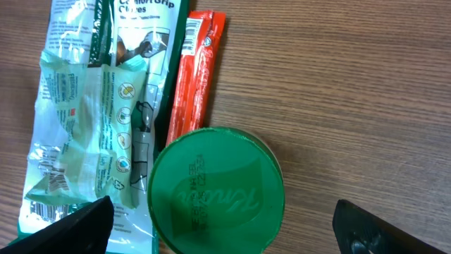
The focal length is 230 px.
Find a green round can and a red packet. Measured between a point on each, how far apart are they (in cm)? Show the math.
Green round can: pixel (216, 193), depth ≈ 10.6 cm
Red packet: pixel (206, 22), depth ≈ 18.8 cm
Offset in the image plane ≈ 11.8 cm
Depth offset = 18.8 − 10.6 = 8.2 cm
Total distance = √(offset in the image plane² + depth offset²) = √(11.8² + 8.2²) = 14.4 cm
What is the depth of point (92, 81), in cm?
16.7
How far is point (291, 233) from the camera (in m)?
0.179
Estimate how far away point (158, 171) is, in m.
0.111
